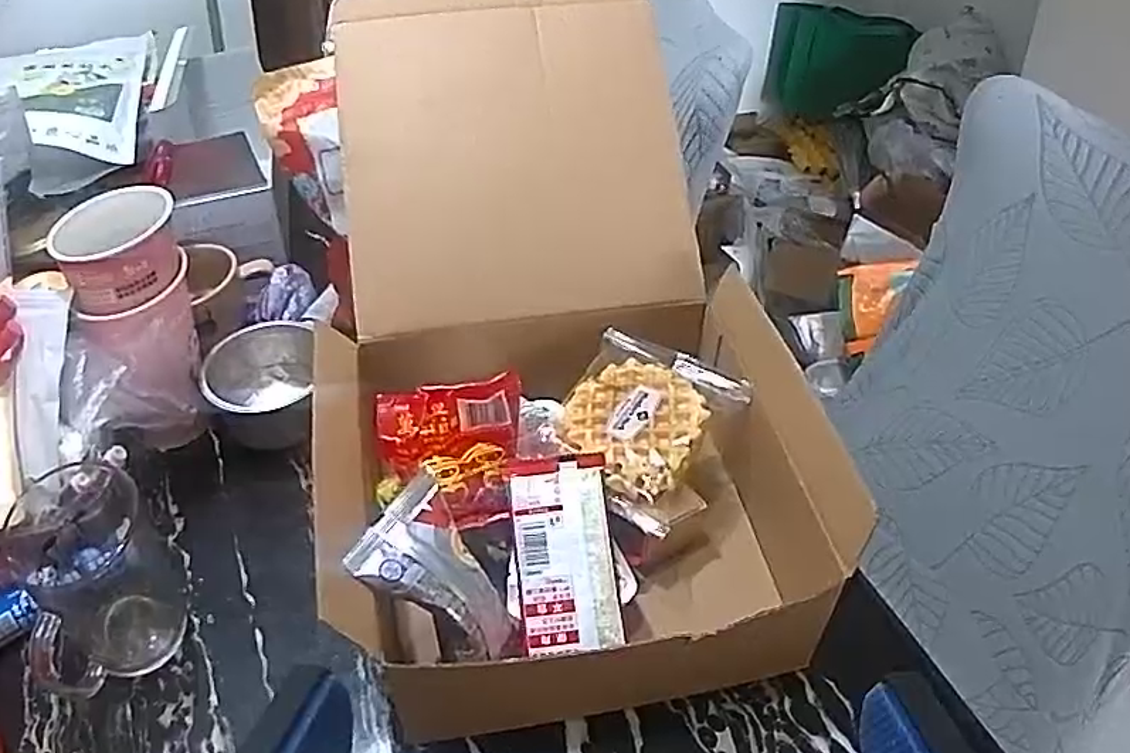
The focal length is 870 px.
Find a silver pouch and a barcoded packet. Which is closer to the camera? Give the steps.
Silver pouch: at (411, 555), depth: about 40.8 cm
Barcoded packet: at (560, 555), depth: about 46.9 cm
Comparison: 40.8 < 46.9
Closer: silver pouch
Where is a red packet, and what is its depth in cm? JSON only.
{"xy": [447, 424], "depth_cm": 48.5}
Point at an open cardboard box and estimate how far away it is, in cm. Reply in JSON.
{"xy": [519, 176], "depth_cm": 54.7}
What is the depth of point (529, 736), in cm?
44.9
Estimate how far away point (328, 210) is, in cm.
55.4
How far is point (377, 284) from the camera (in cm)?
52.9
